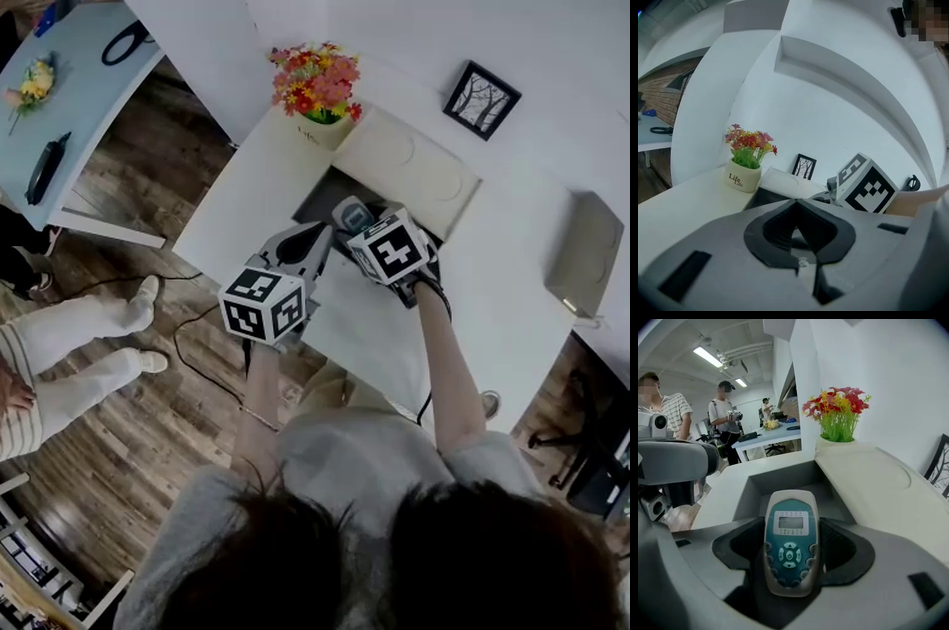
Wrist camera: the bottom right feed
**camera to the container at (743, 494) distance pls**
125 mm

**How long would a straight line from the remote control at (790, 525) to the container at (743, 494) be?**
86 mm

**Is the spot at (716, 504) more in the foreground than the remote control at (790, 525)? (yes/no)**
no

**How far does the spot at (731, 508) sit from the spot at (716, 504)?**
55 mm

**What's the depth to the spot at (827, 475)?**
108 mm

